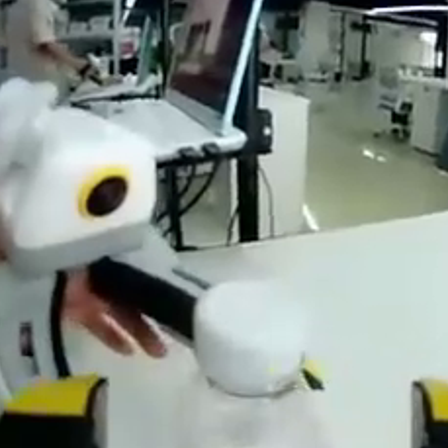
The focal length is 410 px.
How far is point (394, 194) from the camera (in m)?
2.81
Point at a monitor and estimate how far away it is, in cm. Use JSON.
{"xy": [216, 42], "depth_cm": 47.8}
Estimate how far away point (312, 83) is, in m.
5.33
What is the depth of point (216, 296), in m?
0.12
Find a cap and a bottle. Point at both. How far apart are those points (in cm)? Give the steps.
Cap: at (249, 325), depth ≈ 10.6 cm
Bottle: at (255, 435), depth ≈ 11.1 cm
Difference in the image plane ≈ 3.8 cm
Depth difference = 11.1 - 10.6 = 0.5 cm
Distance = √(difference in the image plane² + depth difference²) = √(3.8² + 0.5²) = 3.8 cm
